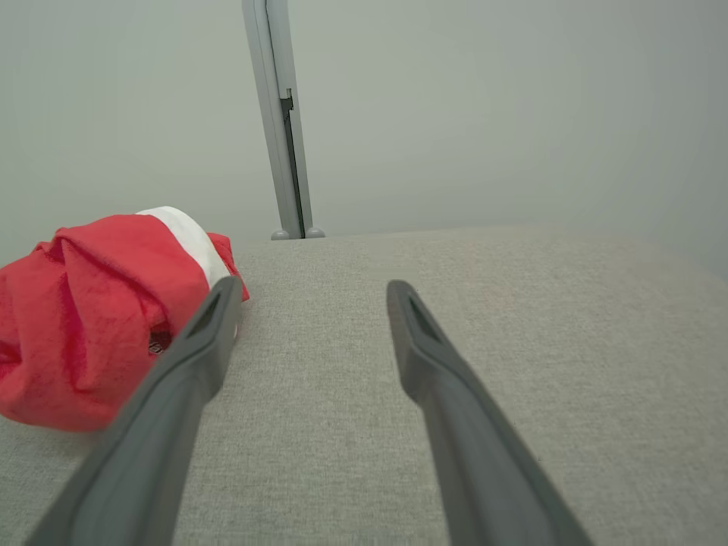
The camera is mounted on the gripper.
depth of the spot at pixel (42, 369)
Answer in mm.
The spot at pixel (42, 369) sits about 160 millimeters away.

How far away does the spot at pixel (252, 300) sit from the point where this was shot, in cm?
It's about 31.8 centimeters away.

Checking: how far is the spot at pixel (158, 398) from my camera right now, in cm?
6.4 centimeters, roughly.

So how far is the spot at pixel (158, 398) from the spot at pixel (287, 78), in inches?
Somewhere around 25.1 inches.

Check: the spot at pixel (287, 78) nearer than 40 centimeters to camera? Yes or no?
No.

